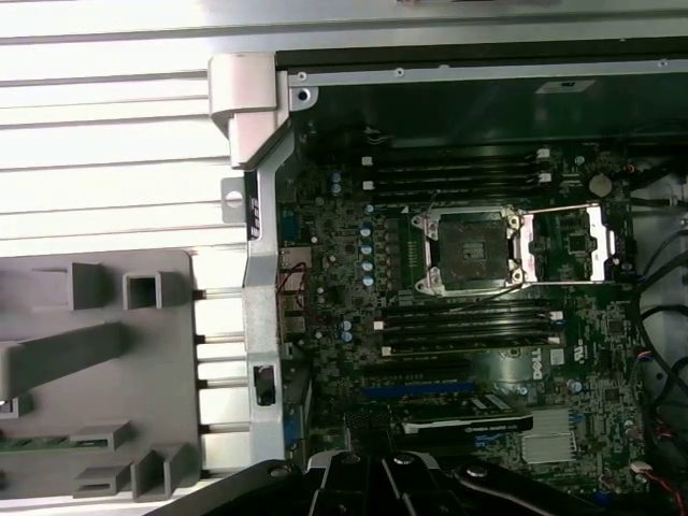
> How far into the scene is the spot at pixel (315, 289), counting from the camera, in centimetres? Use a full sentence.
The spot at pixel (315, 289) has a depth from the camera of 35.9 cm.
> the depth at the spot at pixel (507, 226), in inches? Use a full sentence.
The camera sees the spot at pixel (507, 226) at a depth of 14.3 in.
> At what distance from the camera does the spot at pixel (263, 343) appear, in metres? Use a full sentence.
In camera coordinates, the spot at pixel (263, 343) has a depth of 0.210 m.
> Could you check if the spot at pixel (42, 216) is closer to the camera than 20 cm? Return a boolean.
false
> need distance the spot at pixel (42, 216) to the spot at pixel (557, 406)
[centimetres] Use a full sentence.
The segment joining the spot at pixel (42, 216) and the spot at pixel (557, 406) has a length of 48.2 cm.
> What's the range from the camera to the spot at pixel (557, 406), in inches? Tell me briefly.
The depth of the spot at pixel (557, 406) is 14.2 in.
